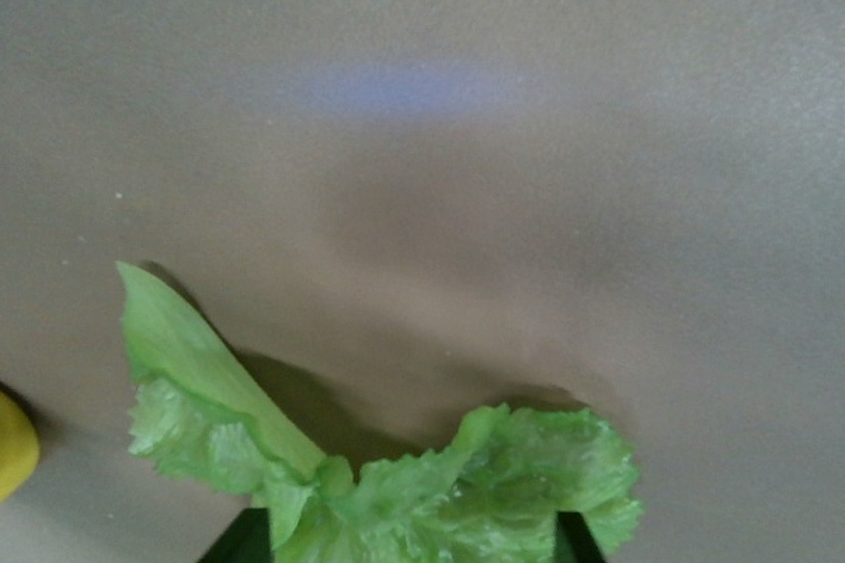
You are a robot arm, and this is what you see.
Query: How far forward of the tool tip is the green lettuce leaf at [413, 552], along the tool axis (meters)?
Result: Approx. 0.006 m.
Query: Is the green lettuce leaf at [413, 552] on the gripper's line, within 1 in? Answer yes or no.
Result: Yes.
